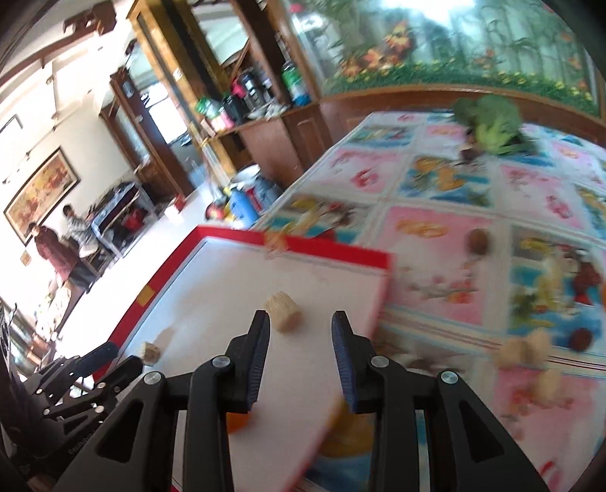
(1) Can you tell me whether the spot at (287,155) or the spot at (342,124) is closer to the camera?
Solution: the spot at (342,124)
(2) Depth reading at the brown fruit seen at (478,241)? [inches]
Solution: around 6.6in
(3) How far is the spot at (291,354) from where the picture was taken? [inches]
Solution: around 6.6in
